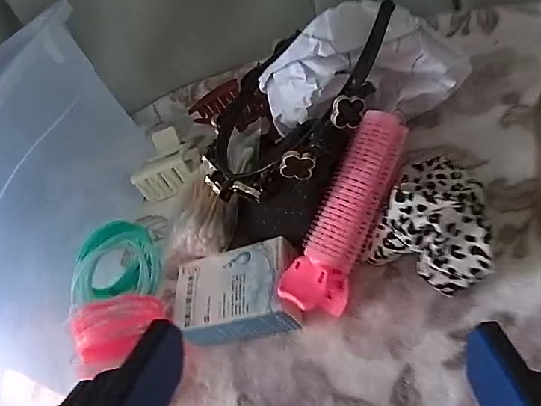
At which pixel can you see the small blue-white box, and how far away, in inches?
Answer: x=237, y=291, 8.9 inches
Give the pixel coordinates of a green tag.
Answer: I don't see the green tag anywhere in the frame.
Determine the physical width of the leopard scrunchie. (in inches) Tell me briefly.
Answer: My estimate is 2.0 inches.
